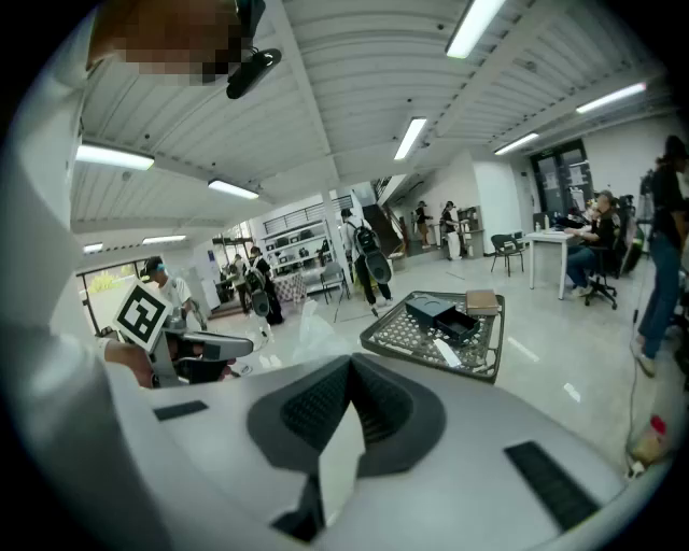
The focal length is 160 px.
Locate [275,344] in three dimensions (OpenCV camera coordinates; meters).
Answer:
(-1.120, 1.058, 2.220)

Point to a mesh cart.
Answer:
[405, 342]

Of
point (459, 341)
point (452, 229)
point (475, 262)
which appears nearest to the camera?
point (459, 341)

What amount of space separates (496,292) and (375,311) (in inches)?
72.25

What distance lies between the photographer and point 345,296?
3.529 m

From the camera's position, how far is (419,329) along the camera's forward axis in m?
0.750

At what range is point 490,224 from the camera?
3224 millimetres

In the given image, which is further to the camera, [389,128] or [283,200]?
[283,200]

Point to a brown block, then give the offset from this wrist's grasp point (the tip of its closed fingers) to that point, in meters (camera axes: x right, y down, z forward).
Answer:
(480, 301), offset (0.674, 0.085, 0.587)

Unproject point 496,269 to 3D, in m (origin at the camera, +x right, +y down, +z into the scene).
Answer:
(2.888, -0.101, 2.560)

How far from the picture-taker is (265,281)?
100.80 inches

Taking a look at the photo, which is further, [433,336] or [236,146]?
[236,146]

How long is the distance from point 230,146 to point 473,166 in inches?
195.46

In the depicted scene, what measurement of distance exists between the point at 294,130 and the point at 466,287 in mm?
3606

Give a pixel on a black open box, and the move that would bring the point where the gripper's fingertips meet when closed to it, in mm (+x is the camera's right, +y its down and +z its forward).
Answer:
(453, 318), offset (523, 162, 608)

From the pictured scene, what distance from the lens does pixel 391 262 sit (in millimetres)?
4232

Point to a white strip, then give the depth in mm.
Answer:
(446, 352), 556 mm

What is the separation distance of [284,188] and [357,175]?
195.8 cm

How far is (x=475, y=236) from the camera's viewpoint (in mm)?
3464

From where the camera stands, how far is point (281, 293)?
3.088 m

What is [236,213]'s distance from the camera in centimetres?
422.8
